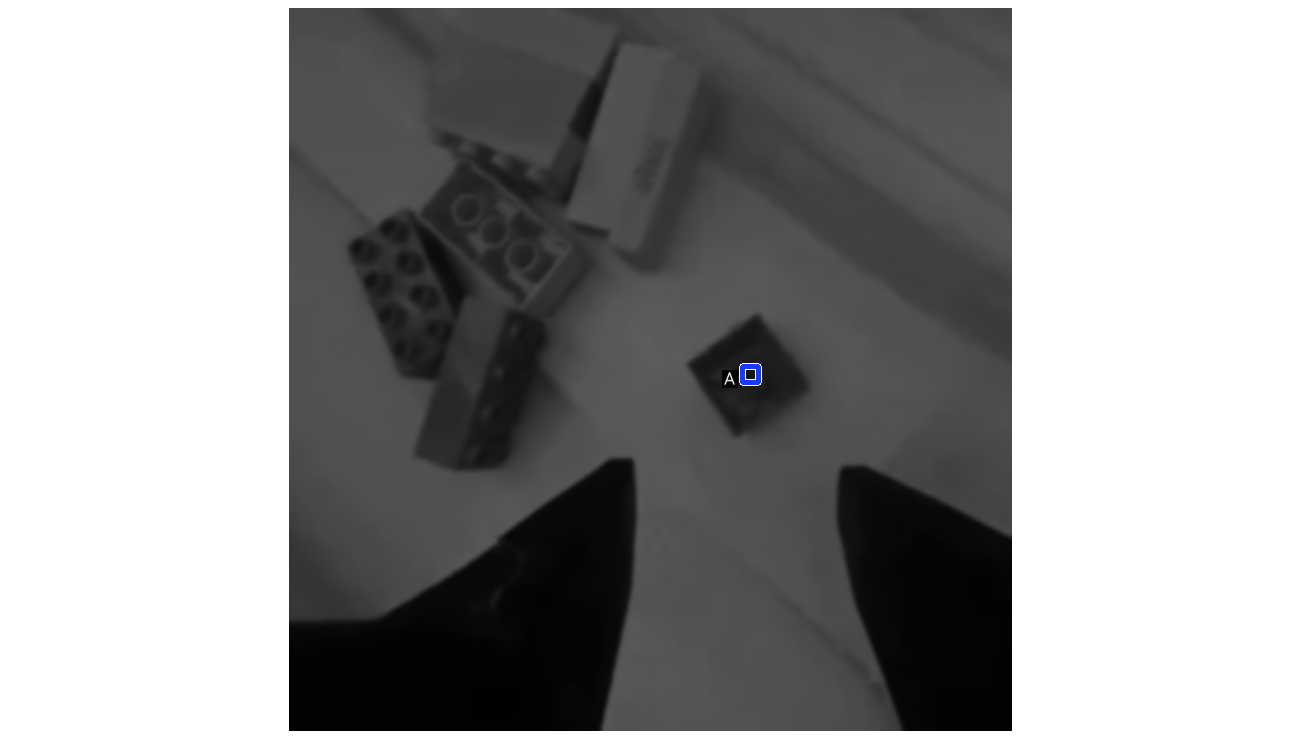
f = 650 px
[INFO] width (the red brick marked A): 3.2 centimeters.
